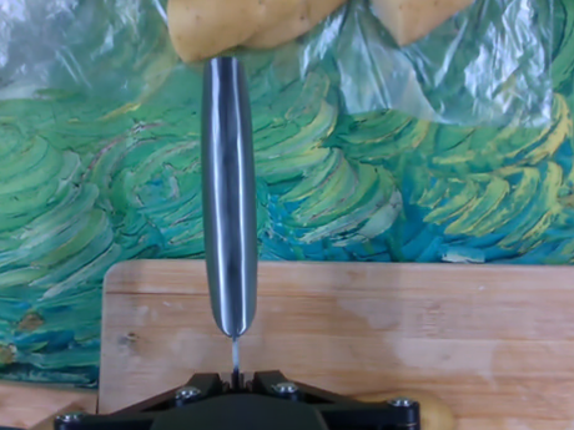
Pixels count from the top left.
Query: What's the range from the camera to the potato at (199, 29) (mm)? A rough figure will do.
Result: 308 millimeters
